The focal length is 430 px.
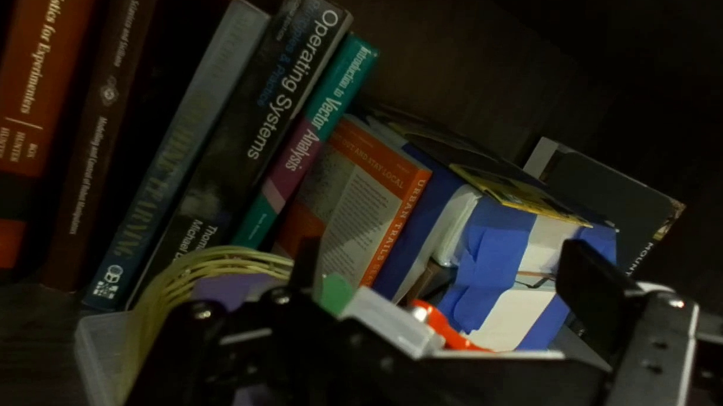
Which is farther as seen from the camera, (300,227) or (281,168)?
(300,227)

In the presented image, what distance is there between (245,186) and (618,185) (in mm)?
497

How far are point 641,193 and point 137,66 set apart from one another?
1.863ft

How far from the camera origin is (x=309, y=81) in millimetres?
253

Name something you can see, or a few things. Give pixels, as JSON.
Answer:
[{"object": "grey-white block", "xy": [390, 324]}]

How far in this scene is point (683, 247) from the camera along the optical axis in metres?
0.581

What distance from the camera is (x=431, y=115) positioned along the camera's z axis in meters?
0.550

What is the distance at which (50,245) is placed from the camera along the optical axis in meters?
0.283

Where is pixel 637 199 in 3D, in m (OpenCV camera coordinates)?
(0.348, -0.005, 0.547)

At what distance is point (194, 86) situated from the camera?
0.812ft

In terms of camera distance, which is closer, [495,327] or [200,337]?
[200,337]

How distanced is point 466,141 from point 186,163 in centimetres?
31.2

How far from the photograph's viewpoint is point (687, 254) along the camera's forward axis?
577 millimetres

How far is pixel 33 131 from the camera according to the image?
24.4 centimetres

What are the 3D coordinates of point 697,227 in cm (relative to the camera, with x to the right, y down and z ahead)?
(44.6, 3.3, 57.3)

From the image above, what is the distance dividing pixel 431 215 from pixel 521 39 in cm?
37.3

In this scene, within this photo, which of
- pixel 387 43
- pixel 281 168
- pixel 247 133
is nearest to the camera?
pixel 247 133

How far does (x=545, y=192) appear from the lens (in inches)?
14.28
